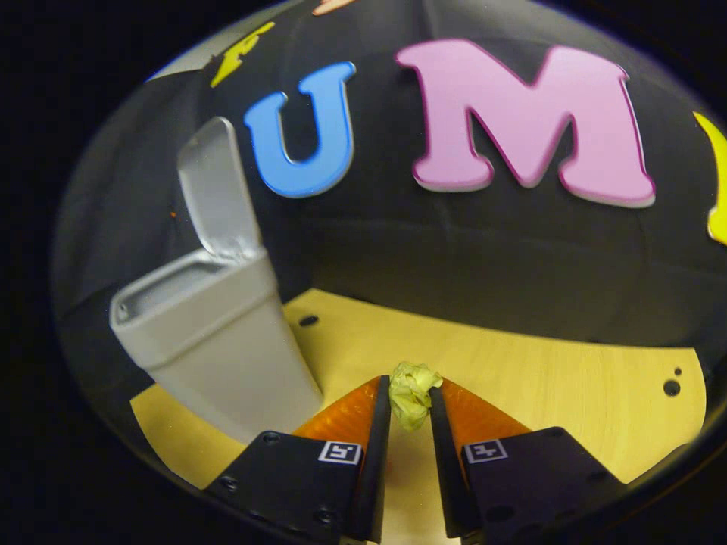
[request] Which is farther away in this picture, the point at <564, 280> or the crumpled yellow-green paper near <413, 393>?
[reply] The point at <564, 280>, I'd say.
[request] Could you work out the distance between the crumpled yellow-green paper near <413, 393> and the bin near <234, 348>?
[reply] I'd say 180 mm.
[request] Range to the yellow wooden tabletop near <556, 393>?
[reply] I'd estimate 232 mm.
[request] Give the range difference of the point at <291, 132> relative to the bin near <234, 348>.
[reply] By about 190 mm.
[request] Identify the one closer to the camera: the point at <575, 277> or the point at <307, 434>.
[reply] Pretty sure it's the point at <307, 434>.
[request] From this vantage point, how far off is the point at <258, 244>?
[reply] Roughly 246 mm from the viewpoint.
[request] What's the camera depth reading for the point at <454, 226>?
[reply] Around 338 mm.
